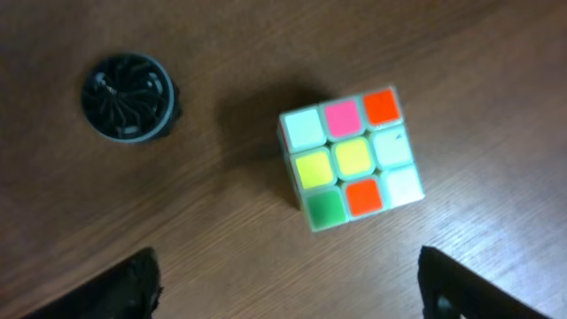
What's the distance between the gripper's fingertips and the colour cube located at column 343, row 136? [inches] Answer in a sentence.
The gap between the jaw tips and the colour cube located at column 343, row 136 is about 2.5 in.

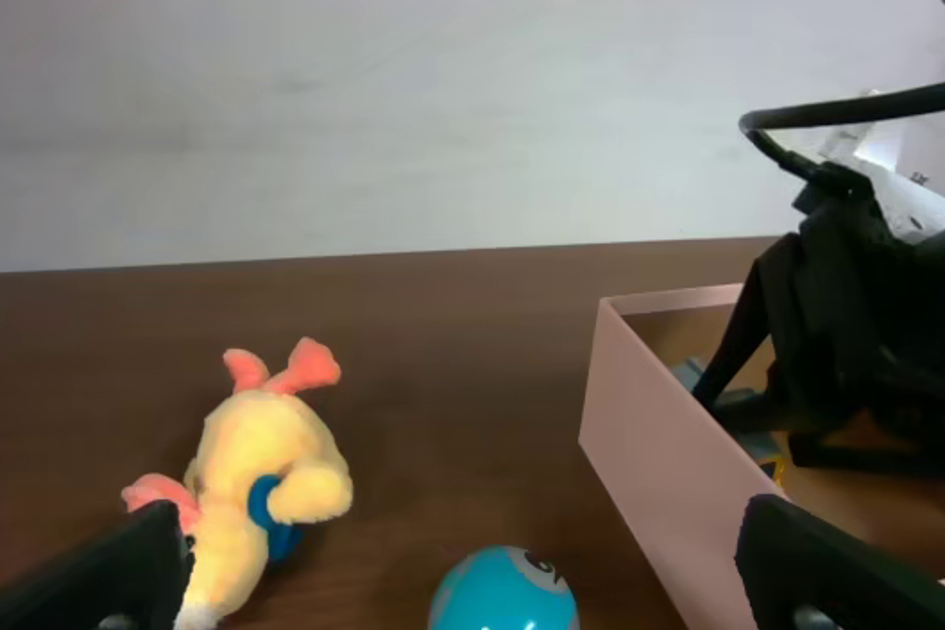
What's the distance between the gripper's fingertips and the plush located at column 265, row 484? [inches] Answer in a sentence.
The gap between the jaw tips and the plush located at column 265, row 484 is about 7.8 in.

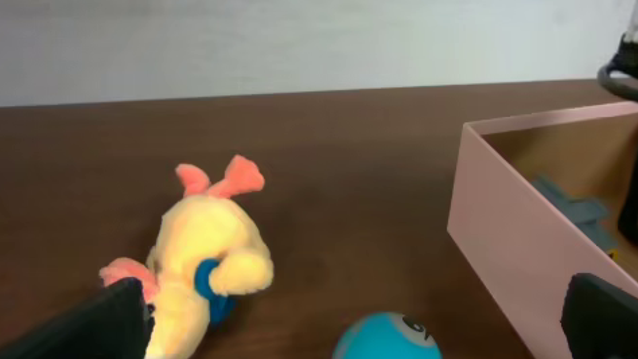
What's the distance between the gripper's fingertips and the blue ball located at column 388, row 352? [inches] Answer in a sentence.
The gap between the jaw tips and the blue ball located at column 388, row 352 is about 5.1 in.

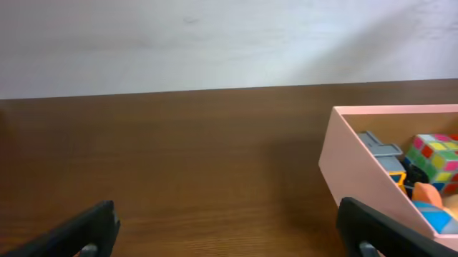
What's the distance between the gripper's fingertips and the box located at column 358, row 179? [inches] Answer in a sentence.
The gap between the jaw tips and the box located at column 358, row 179 is about 8.2 in.

